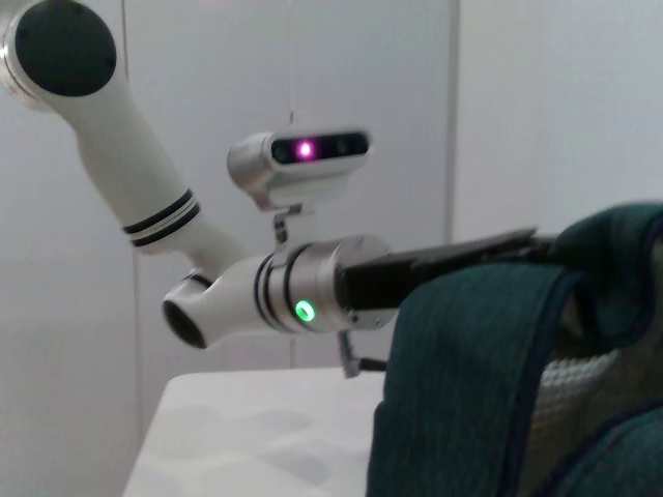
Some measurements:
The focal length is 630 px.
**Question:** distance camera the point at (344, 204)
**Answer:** From the lens, the point at (344, 204) is about 4.7 feet away.

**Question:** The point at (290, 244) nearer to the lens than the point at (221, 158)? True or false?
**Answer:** True

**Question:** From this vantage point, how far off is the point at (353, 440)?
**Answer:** The z-distance from the camera to the point at (353, 440) is 1.9 feet.

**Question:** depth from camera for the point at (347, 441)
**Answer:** The point at (347, 441) appears at a camera distance of 1.9 feet.

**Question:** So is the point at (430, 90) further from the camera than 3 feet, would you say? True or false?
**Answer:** True

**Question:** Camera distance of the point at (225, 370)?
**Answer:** Relative to the camera, the point at (225, 370) sits at a depth of 4.9 feet.

